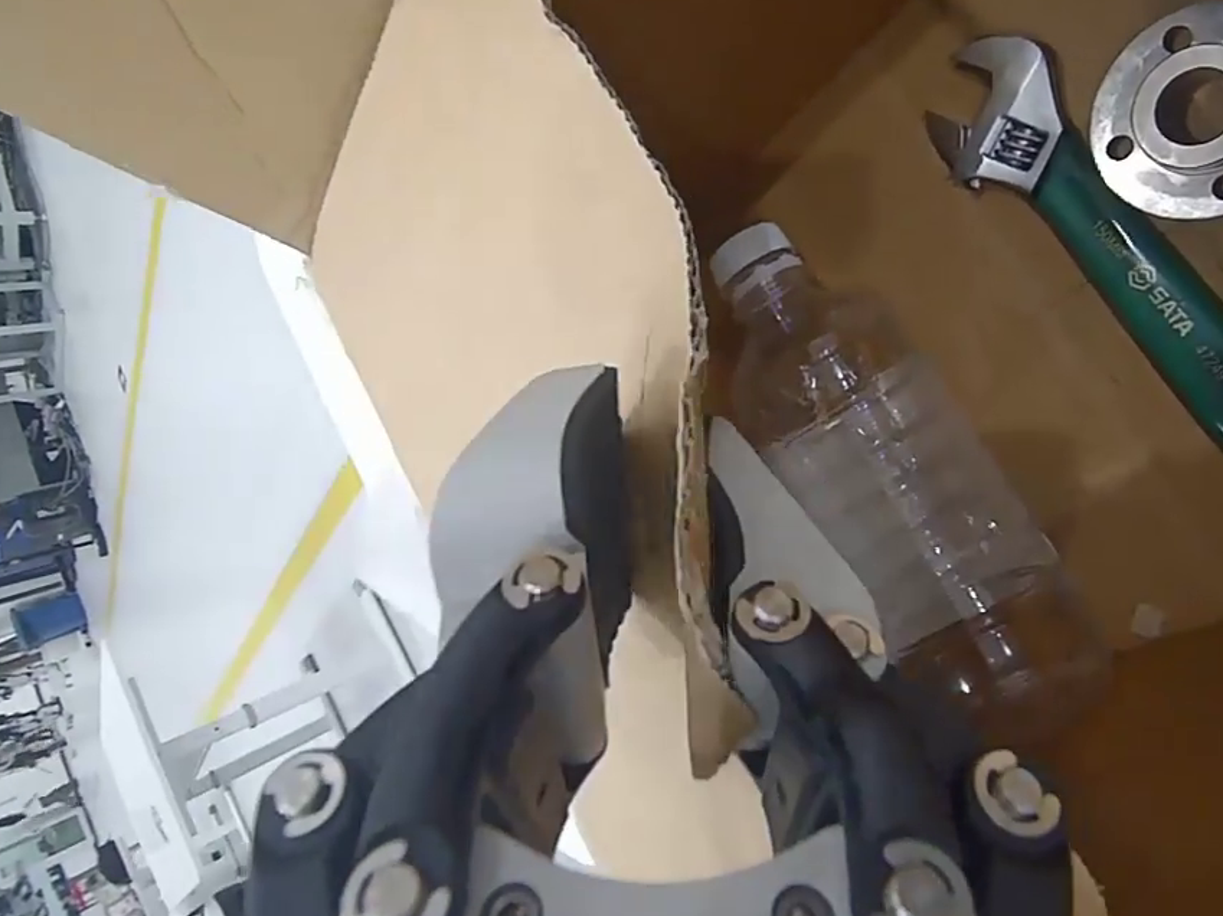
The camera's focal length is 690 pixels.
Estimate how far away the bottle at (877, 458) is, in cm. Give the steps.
Real size ≈ 18.5 cm
Opposite edges: (743, 230), (1043, 738)
Size in pixels = √((1043 - 743)² + (738 - 230)²) = 590 px
Distance = focal length × real size / size in pixels = 690 × 18.5 / 590 = 21.6 cm
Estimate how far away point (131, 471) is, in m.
3.240
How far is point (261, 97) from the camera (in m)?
0.168
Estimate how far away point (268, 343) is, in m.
2.001
